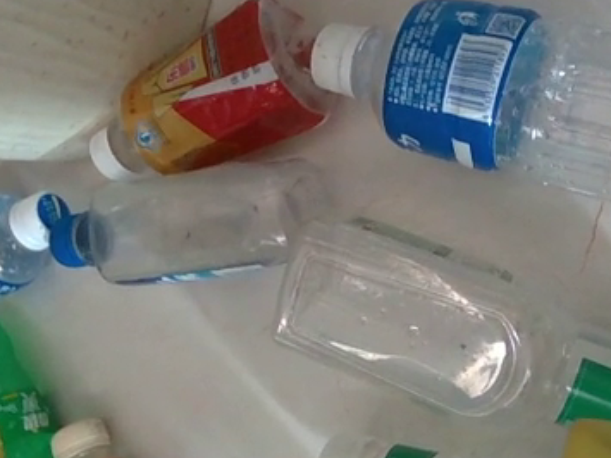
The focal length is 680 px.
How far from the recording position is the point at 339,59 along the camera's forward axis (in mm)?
288

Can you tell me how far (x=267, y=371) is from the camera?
35.7cm

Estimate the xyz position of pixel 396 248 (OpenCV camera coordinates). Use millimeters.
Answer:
(35, 8, 264)

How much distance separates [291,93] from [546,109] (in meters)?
0.11

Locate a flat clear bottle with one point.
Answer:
(405,338)

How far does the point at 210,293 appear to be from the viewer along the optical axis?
1.225 ft

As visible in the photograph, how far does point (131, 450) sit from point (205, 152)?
19.1 cm

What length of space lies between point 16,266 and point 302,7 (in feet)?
0.73

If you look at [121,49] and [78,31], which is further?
[121,49]

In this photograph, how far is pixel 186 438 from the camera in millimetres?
380

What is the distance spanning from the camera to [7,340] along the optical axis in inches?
16.85

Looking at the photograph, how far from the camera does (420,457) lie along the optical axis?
286 millimetres

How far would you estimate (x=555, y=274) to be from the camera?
0.29 m

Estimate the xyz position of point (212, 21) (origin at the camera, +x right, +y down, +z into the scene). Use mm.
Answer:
(-52, -116, 374)

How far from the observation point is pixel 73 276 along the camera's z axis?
1.384 feet

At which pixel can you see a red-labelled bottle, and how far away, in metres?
(216, 105), 0.302 metres

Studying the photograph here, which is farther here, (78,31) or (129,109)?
(129,109)

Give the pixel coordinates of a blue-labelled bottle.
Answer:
[534,105]

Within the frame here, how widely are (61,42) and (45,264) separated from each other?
17.4cm

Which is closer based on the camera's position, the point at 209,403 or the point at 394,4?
the point at 394,4
